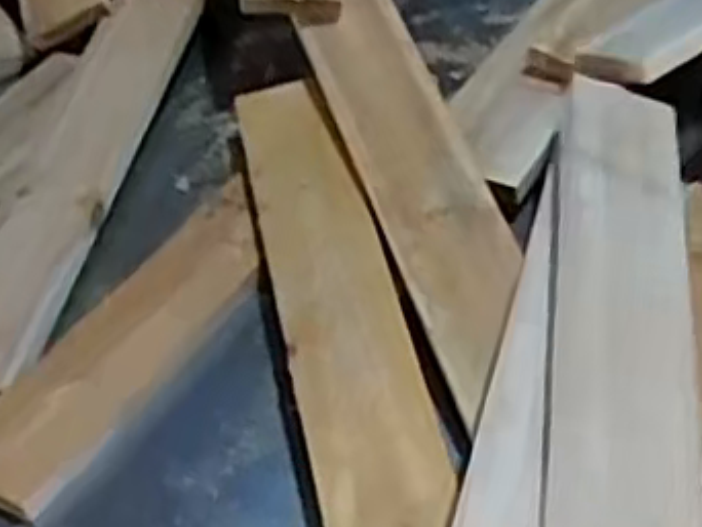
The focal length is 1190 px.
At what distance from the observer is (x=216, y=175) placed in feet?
3.37

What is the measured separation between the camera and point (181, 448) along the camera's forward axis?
79.3 cm

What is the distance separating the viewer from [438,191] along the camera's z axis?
0.87 m

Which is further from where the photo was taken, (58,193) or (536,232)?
(58,193)

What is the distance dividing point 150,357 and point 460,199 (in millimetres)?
249

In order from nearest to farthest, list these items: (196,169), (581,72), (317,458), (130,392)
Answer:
(317,458) < (130,392) < (581,72) < (196,169)

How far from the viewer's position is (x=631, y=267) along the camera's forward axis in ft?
2.52

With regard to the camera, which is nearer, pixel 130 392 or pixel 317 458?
pixel 317 458

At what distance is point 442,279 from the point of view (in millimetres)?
809

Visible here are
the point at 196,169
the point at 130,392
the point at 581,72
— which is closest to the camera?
the point at 130,392

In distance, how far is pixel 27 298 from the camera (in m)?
0.93

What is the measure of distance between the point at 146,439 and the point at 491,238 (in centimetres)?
27.2

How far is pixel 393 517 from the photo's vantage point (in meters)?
0.69

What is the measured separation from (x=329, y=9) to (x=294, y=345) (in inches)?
13.01

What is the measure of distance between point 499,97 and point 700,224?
241 millimetres

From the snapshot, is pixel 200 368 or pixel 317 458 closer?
pixel 317 458

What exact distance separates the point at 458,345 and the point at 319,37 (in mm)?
346

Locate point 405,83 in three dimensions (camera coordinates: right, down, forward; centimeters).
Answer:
(4.3, -14.3, 94.2)

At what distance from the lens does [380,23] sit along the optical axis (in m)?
1.00

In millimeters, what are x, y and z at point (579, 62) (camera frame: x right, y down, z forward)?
(180, -158, 925)

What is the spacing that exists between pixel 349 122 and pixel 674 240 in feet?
0.86

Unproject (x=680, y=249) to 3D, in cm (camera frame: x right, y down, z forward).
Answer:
(22.6, -1.0, 80.1)

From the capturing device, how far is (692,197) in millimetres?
844
